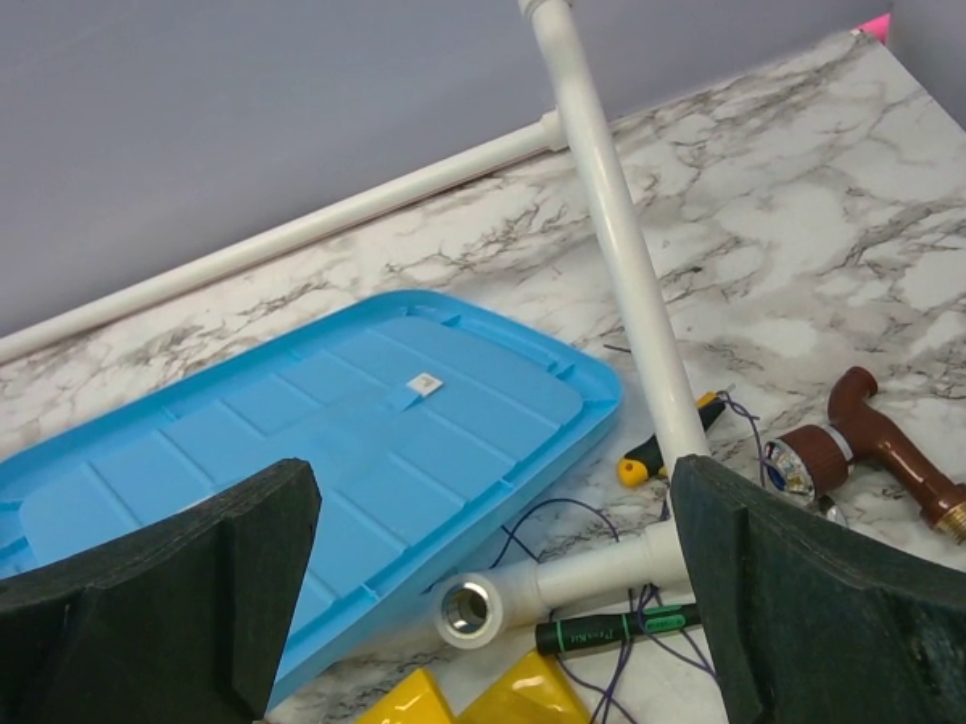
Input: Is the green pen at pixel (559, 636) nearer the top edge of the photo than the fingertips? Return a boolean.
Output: False
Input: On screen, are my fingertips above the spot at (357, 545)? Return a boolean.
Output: True
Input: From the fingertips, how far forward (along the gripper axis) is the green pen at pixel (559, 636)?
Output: 3.4 cm
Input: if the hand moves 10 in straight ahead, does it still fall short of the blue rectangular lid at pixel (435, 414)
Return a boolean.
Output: False
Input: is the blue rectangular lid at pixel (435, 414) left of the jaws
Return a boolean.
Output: True
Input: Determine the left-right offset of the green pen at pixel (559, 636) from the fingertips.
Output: Right 2.8 cm
